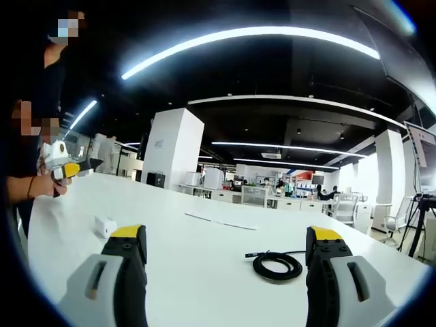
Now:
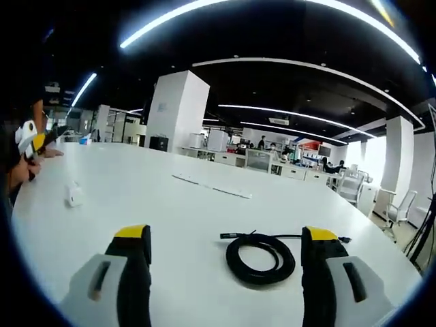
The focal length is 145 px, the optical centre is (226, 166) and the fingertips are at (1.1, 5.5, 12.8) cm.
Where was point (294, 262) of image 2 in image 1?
[301, 267]
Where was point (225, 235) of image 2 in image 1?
[249, 254]
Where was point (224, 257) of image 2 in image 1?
[252, 269]
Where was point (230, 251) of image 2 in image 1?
[256, 264]
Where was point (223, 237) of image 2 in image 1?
[247, 256]
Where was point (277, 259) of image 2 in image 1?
[289, 267]
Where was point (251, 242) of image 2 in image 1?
[268, 258]
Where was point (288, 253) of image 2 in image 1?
[297, 263]
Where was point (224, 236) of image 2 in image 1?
[248, 255]
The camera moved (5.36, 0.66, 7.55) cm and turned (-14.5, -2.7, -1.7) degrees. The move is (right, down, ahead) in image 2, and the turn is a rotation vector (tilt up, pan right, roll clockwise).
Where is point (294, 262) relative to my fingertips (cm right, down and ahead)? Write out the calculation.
Match in image 1: (301, 267)
Lens distortion: too large to triangulate
Estimated depth ≈ 14.0 cm
Right of the camera ≈ 8.8 cm
Down from the camera ≈ 12.4 cm
From the fingertips = (right, down, depth) - fingertips = (8.8, 12.4, 14.0) - (1.1, 5.5, 12.8) = (7.7, 6.9, 1.2) cm
Is that point where the fingertips would close? no
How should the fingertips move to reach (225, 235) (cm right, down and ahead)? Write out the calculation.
Match in image 1: (249, 254)
Lens distortion: too large to triangulate
Estimated depth ≈ 18.8 cm
Right of the camera ≈ -0.1 cm
Down from the camera ≈ 9.7 cm
From the fingertips = (right, down, depth) - fingertips = (-0.1, 9.7, 18.8) - (1.1, 5.5, 12.8) = (-1.2, 4.2, 6.0) cm
Is that point where the fingertips would close? no
